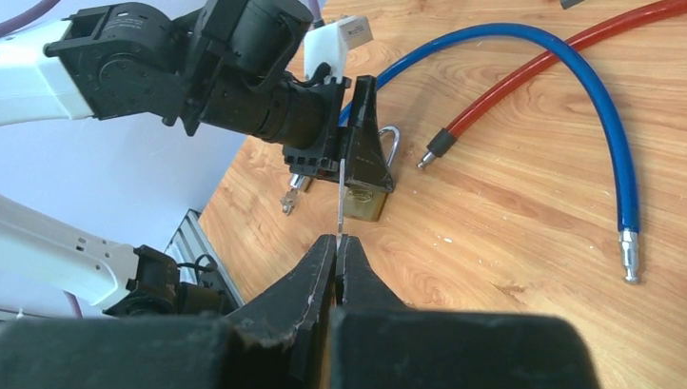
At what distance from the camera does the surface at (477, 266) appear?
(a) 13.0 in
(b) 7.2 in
a
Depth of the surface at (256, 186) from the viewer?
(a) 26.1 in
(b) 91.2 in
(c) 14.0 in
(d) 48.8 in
a
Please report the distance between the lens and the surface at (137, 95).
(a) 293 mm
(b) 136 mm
a
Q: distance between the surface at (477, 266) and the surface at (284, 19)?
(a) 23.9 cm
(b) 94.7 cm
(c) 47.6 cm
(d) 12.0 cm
a
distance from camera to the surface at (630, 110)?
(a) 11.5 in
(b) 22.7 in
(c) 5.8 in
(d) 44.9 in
a
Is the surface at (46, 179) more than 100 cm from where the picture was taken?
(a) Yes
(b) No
b
